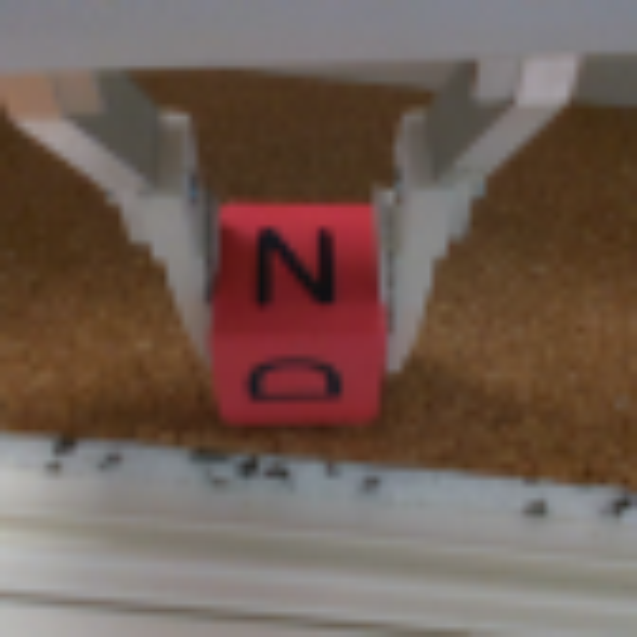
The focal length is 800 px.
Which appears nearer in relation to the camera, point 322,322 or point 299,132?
point 322,322

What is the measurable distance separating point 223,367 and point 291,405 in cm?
1.8

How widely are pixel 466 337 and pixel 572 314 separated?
0.033 meters

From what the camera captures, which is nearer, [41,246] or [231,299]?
[231,299]

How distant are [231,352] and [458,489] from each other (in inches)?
2.13

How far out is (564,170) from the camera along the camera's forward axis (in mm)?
294

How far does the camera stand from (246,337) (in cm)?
16.3

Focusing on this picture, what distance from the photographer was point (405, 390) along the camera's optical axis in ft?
0.579

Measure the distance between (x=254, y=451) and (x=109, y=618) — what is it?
40mm

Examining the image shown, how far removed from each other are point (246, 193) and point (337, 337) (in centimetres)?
11.1

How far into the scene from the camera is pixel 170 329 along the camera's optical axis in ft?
0.624

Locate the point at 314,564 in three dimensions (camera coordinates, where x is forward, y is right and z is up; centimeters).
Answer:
(15.0, -0.2, -4.6)

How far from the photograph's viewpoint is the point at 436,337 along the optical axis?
19.5 cm

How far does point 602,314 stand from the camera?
210 mm

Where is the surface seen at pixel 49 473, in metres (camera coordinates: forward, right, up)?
(0.167, -0.058, -0.032)

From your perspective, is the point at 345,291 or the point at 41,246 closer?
the point at 345,291

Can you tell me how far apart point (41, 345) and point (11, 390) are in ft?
0.053

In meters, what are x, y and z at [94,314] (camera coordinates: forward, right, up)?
(0.193, -0.056, 0.001)

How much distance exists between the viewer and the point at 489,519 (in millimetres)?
163

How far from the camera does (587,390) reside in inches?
7.16

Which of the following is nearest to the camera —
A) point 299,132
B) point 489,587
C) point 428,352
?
point 489,587

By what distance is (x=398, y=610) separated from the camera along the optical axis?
143 millimetres

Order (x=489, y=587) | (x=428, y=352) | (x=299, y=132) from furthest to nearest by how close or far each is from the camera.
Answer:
(x=299, y=132) > (x=428, y=352) > (x=489, y=587)
